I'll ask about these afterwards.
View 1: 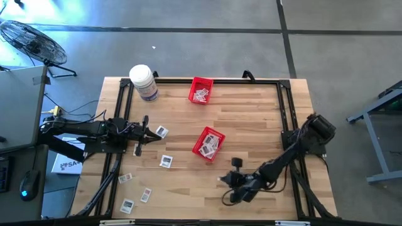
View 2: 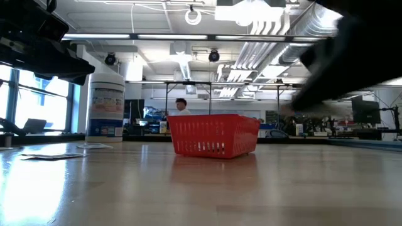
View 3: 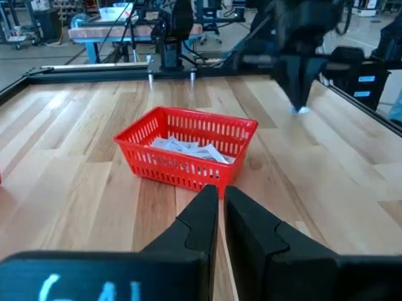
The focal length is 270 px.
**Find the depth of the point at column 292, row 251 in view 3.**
5.8 cm.

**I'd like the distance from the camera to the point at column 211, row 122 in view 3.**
37.8 cm.

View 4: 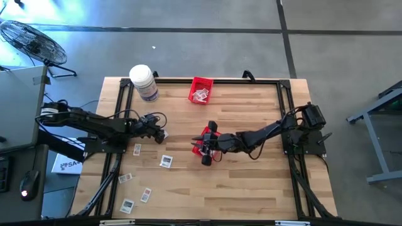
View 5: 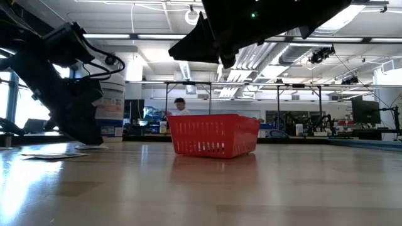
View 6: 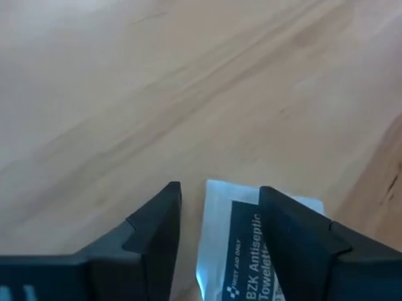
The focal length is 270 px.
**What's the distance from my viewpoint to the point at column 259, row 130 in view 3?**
45.6 cm.

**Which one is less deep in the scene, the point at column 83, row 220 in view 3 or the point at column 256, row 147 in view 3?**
The point at column 83, row 220 in view 3.

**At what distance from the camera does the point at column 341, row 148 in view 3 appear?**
40.2 cm.

